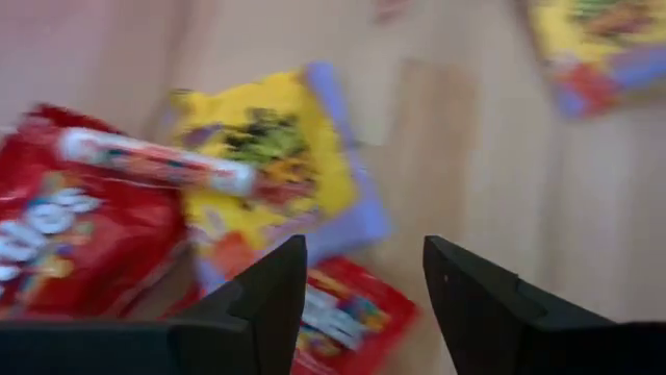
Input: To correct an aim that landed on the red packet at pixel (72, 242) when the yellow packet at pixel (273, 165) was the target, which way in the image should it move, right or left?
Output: Right
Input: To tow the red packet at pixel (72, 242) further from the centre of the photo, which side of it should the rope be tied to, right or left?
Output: Left
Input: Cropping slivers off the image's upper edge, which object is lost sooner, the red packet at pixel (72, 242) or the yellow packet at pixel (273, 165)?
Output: The yellow packet
